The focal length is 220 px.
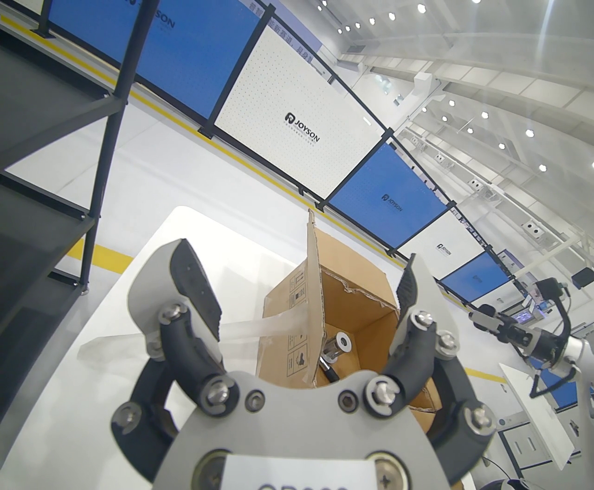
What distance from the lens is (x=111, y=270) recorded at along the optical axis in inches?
34.73

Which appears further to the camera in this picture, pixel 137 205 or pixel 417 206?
pixel 417 206

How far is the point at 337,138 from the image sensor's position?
219.4 centimetres

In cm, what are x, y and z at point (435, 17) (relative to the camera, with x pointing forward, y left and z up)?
(441.4, -294.9, 506.1)

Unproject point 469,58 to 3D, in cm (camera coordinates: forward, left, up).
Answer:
(447.0, -371.5, 414.3)

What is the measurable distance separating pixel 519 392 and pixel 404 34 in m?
7.392

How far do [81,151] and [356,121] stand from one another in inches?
82.06

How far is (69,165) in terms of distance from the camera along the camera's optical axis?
1043 mm

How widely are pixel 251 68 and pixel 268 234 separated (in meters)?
1.420

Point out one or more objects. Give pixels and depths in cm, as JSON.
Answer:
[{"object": "roll", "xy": [338, 344], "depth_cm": 48.4}, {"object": "box", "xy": [297, 301], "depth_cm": 38.2}]

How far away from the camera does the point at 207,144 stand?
2032mm

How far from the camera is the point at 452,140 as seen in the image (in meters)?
5.765

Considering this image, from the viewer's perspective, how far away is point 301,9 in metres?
4.929

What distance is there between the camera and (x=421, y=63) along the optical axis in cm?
533.6

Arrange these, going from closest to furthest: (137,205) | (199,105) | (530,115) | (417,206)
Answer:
(137,205) → (199,105) → (417,206) → (530,115)

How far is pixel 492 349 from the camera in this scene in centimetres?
350.8

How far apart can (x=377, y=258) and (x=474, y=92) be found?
539.4 cm

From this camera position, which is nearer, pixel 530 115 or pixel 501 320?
pixel 501 320
